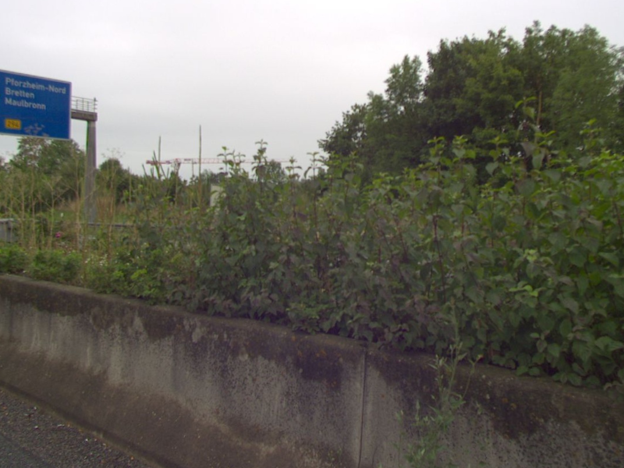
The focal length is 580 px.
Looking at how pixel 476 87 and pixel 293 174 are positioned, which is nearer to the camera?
pixel 293 174

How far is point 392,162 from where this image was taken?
34.8 m

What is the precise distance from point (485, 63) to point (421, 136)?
5.82 metres

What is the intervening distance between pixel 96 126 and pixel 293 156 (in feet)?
146

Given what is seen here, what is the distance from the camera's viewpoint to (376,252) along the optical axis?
3635 millimetres

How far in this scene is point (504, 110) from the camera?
102 ft

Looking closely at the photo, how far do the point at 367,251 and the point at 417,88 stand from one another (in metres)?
33.5

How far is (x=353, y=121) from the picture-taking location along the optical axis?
42000mm

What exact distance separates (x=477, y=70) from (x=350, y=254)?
31.2 meters

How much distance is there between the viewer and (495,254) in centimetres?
326

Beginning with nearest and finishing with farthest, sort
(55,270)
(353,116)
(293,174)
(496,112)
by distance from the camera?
1. (293,174)
2. (55,270)
3. (496,112)
4. (353,116)

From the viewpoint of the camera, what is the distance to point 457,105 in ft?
104

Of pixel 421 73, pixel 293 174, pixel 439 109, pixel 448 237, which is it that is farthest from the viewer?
pixel 421 73

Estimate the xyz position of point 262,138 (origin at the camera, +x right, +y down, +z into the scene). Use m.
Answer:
(-0.32, -0.60, 3.71)

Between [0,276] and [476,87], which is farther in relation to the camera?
[476,87]

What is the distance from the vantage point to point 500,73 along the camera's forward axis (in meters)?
30.3

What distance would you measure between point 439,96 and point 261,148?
32.5 metres

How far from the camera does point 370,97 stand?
123 feet

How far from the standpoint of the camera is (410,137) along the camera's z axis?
3640cm

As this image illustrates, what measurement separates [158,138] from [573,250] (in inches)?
136

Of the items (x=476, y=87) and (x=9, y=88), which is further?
(x=9, y=88)

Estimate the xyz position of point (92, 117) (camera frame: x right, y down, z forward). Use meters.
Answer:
(-16.83, -8.67, 43.58)

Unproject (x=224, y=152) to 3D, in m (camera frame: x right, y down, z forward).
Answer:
(-0.54, -0.49, 3.55)
